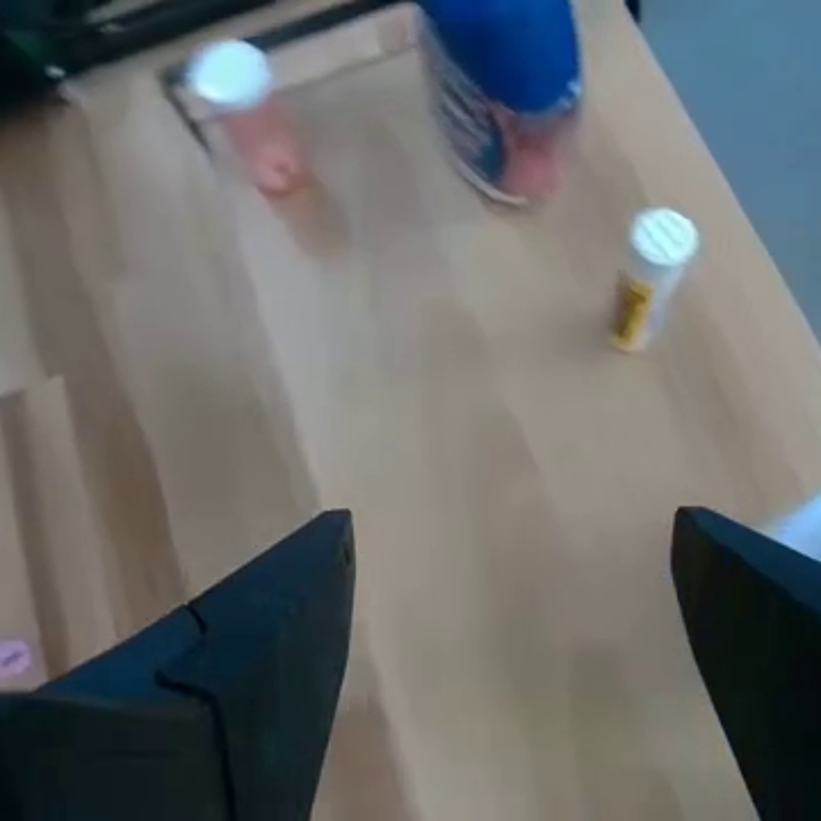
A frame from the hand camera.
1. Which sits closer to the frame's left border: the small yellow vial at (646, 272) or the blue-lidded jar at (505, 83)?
The blue-lidded jar.
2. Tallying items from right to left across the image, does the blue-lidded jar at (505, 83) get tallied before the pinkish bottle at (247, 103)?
Yes.
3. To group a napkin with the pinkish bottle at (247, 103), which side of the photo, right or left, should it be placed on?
Left.
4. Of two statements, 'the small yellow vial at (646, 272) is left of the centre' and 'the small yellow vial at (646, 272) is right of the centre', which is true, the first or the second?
The second.
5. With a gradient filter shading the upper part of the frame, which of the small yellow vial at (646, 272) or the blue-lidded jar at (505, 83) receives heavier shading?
The blue-lidded jar.
